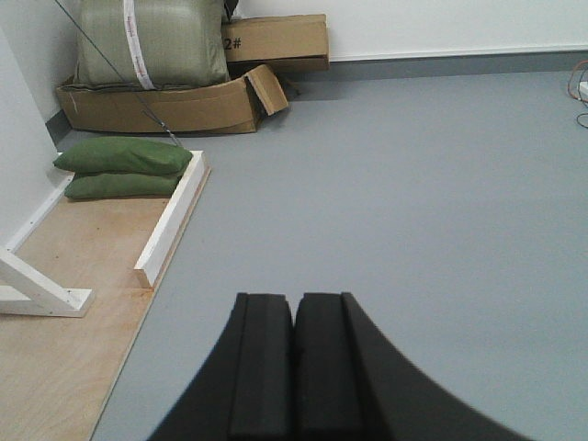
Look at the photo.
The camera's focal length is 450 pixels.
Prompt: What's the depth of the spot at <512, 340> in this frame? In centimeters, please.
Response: Roughly 111.9 cm.

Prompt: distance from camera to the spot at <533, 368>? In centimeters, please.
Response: Roughly 105.5 cm.

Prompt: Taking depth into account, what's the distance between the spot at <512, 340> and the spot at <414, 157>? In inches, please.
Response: Roughly 34.3 in.

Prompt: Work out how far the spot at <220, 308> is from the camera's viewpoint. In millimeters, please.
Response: Roughly 1280 mm.

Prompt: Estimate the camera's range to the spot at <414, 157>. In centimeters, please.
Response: Roughly 181.7 cm.

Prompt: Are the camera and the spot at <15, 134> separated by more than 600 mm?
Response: Yes.

